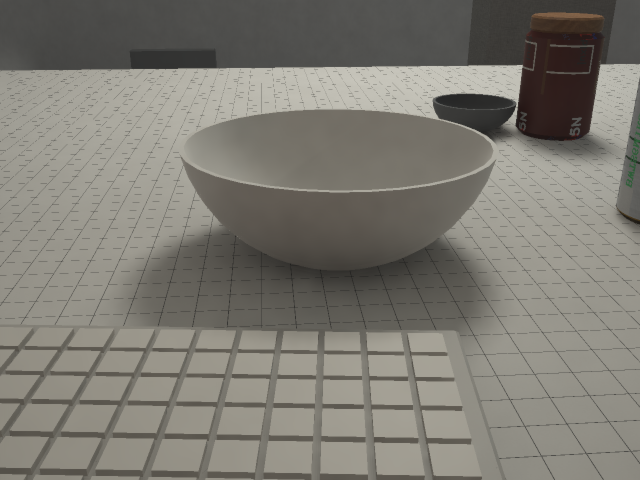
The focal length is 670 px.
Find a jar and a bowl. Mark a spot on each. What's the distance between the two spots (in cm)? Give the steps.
Jar: at (560, 75), depth ≈ 66.5 cm
Bowl: at (474, 116), depth ≈ 69.6 cm
Difference across the image ≈ 8.6 cm
Depth difference = 69.6 − 66.5 = 3.1 cm
Straight-line distance = √(difference across the image² + depth difference²) = √(8.6² + 3.1²) = 9.1 cm
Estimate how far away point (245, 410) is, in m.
0.255
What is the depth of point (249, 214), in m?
0.356
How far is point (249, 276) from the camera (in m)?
0.400
